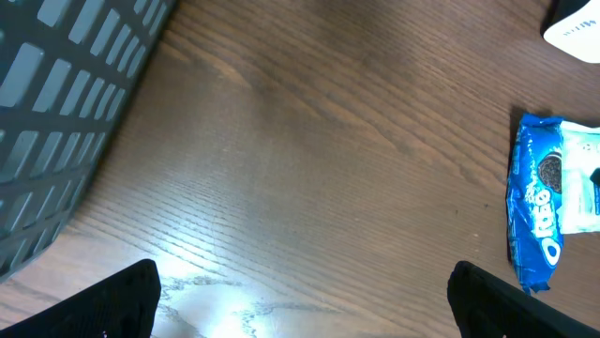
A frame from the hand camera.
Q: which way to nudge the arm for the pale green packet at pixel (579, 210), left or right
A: Right
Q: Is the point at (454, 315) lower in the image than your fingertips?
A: Yes
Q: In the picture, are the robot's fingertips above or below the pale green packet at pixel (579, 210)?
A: Below
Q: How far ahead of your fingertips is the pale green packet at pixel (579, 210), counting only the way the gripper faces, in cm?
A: 21.7 centimeters
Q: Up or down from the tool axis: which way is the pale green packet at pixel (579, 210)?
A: Down
